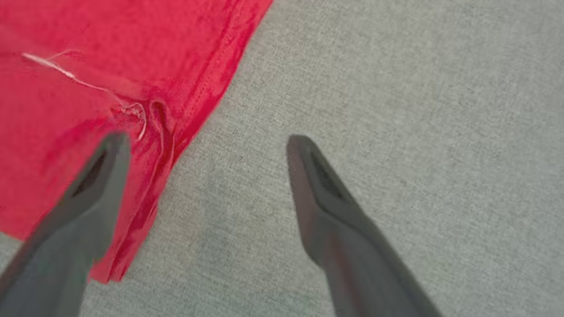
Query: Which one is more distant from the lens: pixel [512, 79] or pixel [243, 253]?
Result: pixel [512, 79]
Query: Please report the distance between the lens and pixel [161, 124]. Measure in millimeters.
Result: 180 millimetres
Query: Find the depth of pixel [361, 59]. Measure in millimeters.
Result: 219 millimetres
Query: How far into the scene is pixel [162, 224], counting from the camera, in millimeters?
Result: 187 millimetres
